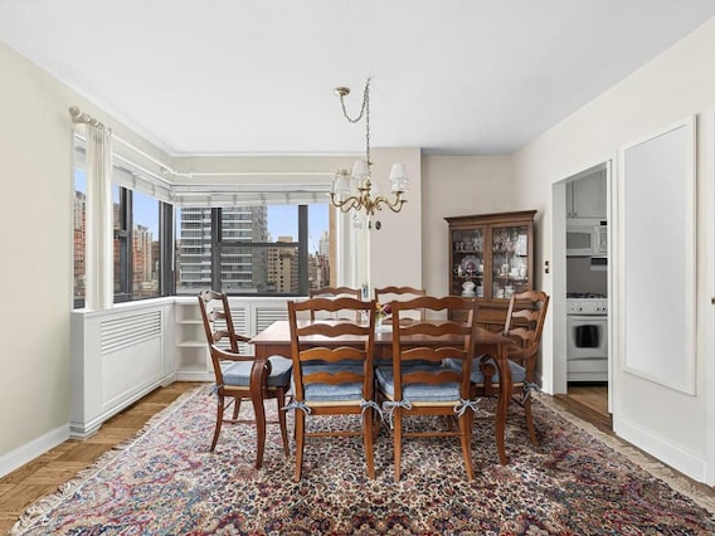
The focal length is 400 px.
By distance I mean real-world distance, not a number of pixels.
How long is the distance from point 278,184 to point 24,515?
3.51 metres

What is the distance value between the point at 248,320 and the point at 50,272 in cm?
197

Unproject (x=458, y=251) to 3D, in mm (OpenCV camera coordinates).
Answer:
(1153, -194, 4586)

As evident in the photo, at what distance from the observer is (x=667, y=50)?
2.49 metres

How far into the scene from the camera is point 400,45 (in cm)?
243

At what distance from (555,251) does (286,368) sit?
2.73m

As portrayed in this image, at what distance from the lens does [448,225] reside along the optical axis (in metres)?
4.64

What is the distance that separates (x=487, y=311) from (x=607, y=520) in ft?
8.09

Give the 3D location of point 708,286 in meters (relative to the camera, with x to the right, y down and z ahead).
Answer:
(1.95, 0.10, 2.24)

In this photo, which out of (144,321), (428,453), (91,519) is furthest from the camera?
(144,321)

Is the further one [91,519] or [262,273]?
[262,273]

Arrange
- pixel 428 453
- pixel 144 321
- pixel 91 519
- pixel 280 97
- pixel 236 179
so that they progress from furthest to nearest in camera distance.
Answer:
pixel 236 179 > pixel 144 321 > pixel 280 97 > pixel 428 453 > pixel 91 519

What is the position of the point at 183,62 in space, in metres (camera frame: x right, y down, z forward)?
(-1.13, -1.33, 2.61)

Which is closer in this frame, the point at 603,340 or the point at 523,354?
the point at 523,354

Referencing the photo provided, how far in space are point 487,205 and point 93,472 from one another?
437 centimetres

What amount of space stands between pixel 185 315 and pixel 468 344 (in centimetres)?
339

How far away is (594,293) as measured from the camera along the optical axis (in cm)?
430

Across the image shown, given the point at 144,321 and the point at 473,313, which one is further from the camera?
the point at 144,321

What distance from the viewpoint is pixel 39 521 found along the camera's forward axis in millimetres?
1926

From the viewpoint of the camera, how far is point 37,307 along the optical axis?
2.64 m

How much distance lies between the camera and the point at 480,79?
9.41ft

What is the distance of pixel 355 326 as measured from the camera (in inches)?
86.5

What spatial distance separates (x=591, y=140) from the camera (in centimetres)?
329
